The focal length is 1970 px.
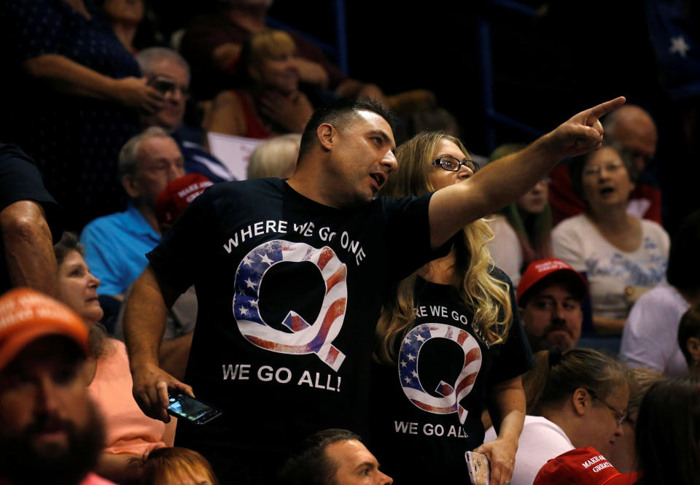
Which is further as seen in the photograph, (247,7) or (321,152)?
(247,7)

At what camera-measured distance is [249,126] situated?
11.6 metres

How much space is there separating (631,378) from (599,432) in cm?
46

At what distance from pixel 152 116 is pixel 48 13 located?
1.32m

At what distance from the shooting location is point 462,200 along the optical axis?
5.23m

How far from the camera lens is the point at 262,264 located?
209 inches

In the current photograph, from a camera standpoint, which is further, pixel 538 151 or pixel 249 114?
pixel 249 114

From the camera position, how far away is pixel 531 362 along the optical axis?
6.45 metres

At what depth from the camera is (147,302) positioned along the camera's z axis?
5.50m

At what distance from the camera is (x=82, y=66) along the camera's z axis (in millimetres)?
9102

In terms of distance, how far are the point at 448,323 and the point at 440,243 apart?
2.15 ft

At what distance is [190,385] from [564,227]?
19.5ft

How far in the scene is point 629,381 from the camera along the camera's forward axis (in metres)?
7.50

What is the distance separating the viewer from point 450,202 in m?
5.30

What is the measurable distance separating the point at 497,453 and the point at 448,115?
6.43m

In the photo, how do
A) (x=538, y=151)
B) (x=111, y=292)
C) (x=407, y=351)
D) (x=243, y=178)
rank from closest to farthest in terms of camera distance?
(x=538, y=151) < (x=407, y=351) < (x=111, y=292) < (x=243, y=178)

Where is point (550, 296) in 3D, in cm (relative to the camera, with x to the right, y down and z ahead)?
(86, 23, 847)

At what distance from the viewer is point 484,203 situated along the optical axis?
512 centimetres

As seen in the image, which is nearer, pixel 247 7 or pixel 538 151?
pixel 538 151

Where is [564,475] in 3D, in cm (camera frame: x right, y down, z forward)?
(62, 67, 566)

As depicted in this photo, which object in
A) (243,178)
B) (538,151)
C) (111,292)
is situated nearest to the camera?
(538,151)

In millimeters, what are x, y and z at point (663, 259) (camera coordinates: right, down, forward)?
(1791, 96, 11211)

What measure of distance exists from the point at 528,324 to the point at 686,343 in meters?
0.79
